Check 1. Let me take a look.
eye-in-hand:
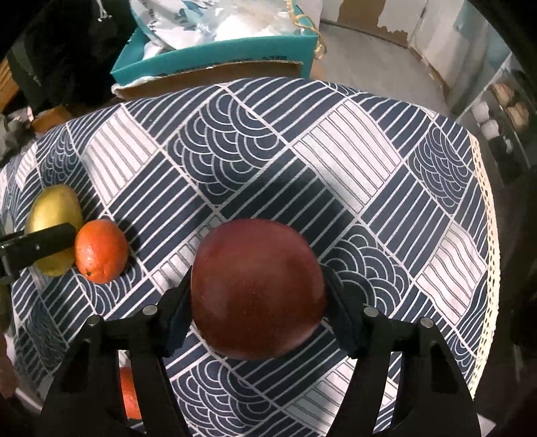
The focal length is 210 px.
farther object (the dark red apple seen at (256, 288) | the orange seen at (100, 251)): the orange
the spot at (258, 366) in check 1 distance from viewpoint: 5 inches
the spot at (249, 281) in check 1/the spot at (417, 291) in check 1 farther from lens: the spot at (417, 291) in check 1
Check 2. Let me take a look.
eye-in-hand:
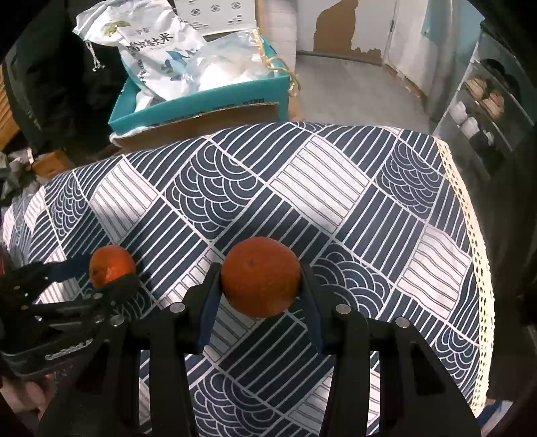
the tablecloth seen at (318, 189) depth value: 7 inches
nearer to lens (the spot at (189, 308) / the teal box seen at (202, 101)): the spot at (189, 308)
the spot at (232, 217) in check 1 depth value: 6 inches
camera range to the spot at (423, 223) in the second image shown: 6 inches
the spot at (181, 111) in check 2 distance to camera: 12 inches
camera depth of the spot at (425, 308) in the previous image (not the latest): 5 inches
